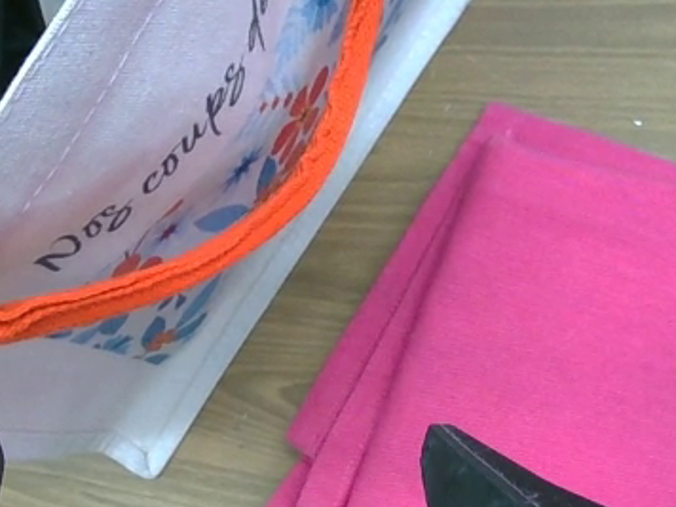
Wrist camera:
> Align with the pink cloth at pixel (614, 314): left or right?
right
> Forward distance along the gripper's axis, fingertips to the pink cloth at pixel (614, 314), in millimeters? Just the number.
130
